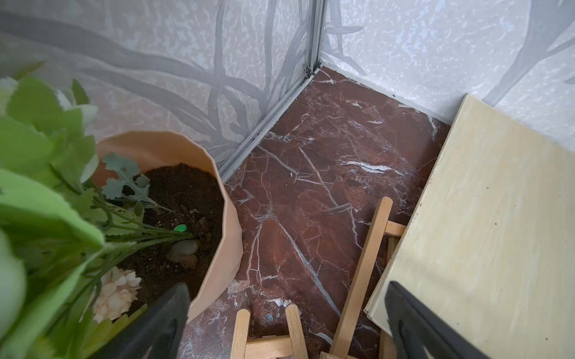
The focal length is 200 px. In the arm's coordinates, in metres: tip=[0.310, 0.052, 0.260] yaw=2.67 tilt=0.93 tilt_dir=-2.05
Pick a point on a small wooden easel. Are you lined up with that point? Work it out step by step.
Small wooden easel: at (286, 345)
Going straight down, the gripper lands at: (284, 286)
Offset right in the picture ≈ 0.002 m
Offset up in the picture ≈ -0.065 m
Picture right, in the arm's axes = (cos(yaw), sin(yaw)) = (cos(2.67), sin(2.67)) = (-0.891, 0.454)
Picture up, in the arm's axes = (-sin(yaw), cos(yaw)) = (-0.454, -0.891)
Move = offset right × picture right + offset up × picture up = 0.002 × (-0.891, 0.454) + (-0.065) × (-0.454, -0.891) = (0.028, 0.059) m
Goal = tip + move = (0.310, 0.052) + (0.028, 0.059) = (0.338, 0.111) m
Distance to move = √(0.028² + 0.059²) = 0.065 m
Lined up (within 0.02 m)? 0.065 ≥ 0.02, so no
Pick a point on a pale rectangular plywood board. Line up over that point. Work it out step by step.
Pale rectangular plywood board: at (484, 258)
Going straight down, the gripper lands at: (284, 286)
Offset right in the picture ≈ 0.294 m
Offset up in the picture ≈ 0.033 m
Picture right, in the arm's axes = (cos(yaw), sin(yaw)) = (cos(2.67), sin(2.67)) = (-0.891, 0.454)
Picture up, in the arm's axes = (-sin(yaw), cos(yaw)) = (-0.454, -0.891)
Move = offset right × picture right + offset up × picture up = 0.294 × (-0.891, 0.454) + 0.033 × (-0.454, -0.891) = (-0.277, 0.104) m
Goal = tip + move = (0.310, 0.052) + (-0.277, 0.104) = (0.033, 0.156) m
Distance to move = √((-0.277)² + 0.104²) = 0.296 m
Lined up before moving (within 0.02 m)? 0.296 ≥ 0.02, so no
